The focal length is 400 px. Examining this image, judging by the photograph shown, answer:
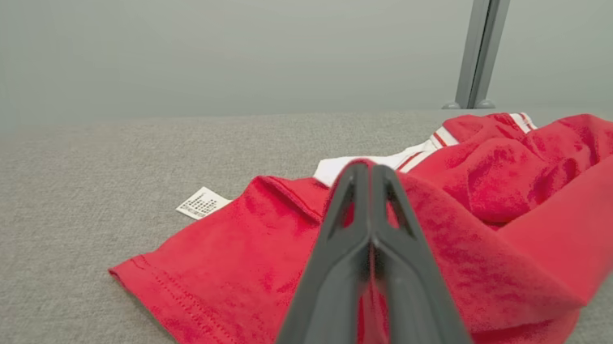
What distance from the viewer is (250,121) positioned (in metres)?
0.410

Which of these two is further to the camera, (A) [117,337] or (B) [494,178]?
(B) [494,178]

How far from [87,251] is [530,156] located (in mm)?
289

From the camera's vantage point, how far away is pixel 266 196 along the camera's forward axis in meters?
0.280

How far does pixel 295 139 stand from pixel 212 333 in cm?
19.4

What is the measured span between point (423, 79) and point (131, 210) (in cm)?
52.9

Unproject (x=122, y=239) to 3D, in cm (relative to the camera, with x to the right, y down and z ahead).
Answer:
(-11.1, 4.1, 27.3)

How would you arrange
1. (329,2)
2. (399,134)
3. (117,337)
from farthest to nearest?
(329,2), (399,134), (117,337)

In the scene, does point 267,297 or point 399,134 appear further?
point 399,134

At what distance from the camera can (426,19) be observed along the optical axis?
61.1 centimetres

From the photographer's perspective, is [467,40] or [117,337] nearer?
[117,337]

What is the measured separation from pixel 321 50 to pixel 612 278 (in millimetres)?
518

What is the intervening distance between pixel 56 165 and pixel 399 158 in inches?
10.84

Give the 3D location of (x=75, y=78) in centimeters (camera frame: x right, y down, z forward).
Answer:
(-34.3, -14.1, 65.0)

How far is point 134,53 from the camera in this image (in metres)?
0.631

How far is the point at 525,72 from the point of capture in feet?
2.209

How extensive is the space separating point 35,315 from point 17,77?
547 mm

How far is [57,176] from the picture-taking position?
34.2cm

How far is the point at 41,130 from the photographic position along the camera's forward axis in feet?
1.395

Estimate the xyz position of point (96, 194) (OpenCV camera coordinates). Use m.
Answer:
(-0.147, 0.015, 0.316)

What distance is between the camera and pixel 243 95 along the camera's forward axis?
2.230ft

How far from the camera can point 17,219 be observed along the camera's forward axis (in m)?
0.300

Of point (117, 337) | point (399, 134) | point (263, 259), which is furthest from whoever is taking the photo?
point (399, 134)
